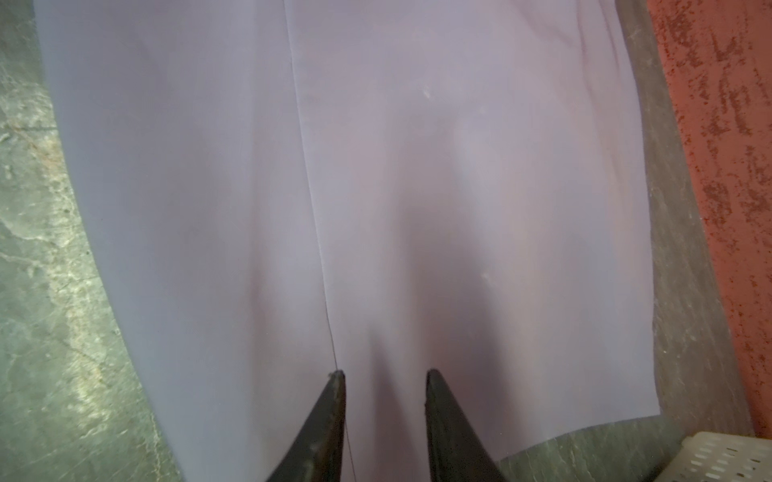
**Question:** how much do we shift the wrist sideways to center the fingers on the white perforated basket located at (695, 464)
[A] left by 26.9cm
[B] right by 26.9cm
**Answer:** B

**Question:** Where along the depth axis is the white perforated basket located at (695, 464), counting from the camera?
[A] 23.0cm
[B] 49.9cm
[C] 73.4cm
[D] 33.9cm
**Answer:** A

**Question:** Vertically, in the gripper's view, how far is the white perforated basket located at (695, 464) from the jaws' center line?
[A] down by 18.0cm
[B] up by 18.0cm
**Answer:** A

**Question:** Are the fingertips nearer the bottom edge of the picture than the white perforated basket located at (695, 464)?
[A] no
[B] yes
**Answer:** A

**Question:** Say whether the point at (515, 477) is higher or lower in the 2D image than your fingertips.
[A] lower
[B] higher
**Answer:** A

